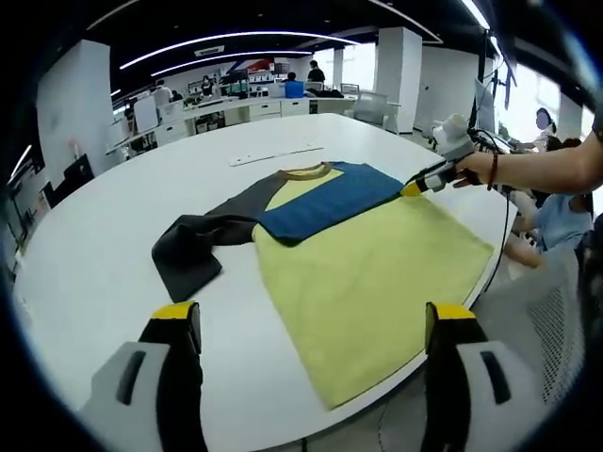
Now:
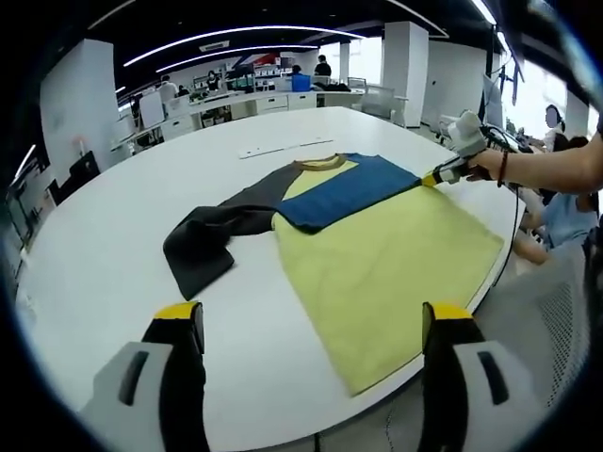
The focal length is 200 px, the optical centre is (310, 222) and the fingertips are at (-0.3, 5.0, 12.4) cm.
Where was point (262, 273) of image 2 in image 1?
[245, 282]
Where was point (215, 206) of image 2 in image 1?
[200, 215]
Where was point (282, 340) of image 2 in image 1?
[263, 351]
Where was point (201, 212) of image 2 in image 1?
[186, 220]
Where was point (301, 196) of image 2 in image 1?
[283, 207]
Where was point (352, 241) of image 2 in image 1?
[333, 253]
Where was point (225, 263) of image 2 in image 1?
[213, 269]
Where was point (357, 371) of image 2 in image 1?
[336, 385]
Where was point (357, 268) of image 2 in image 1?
[338, 280]
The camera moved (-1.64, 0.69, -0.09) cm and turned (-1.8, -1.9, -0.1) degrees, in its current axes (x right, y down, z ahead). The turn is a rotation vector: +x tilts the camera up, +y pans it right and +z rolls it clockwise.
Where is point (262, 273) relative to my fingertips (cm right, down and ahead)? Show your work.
In image 1: (245, 282)
Lens distortion: too large to triangulate
Depth by eye: about 23.9 cm
Right of the camera: about -6.0 cm
Down from the camera: about 6.4 cm
From the fingertips = (right, down, depth) - fingertips = (-6.0, 6.4, 23.9) - (-0.3, 5.0, 12.4) = (-5.7, 1.4, 11.5) cm
Is that point where the fingertips would close? no
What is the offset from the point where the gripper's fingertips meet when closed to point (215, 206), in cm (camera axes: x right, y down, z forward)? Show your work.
In image 1: (200, 215)
Lens distortion: too large to triangulate
Depth by eye: about 31.4 cm
Right of the camera: about -16.3 cm
Down from the camera: about -2.7 cm
From the fingertips = (right, down, depth) - fingertips = (-16.3, -2.7, 31.4) - (-0.3, 5.0, 12.4) = (-16.0, -7.7, 19.0) cm
Is that point where the fingertips would close? no
